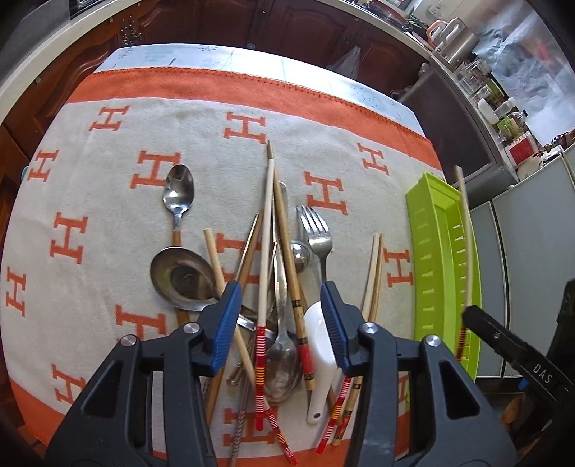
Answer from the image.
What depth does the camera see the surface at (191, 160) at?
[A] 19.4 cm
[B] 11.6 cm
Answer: A
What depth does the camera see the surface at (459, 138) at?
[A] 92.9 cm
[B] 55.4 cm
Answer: B
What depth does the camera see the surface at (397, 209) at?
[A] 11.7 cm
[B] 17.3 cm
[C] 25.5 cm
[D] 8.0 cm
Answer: C
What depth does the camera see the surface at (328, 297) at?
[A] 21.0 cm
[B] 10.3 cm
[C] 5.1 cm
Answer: B
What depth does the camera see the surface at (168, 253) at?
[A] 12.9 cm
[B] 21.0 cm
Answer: A
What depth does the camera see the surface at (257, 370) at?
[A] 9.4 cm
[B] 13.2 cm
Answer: B
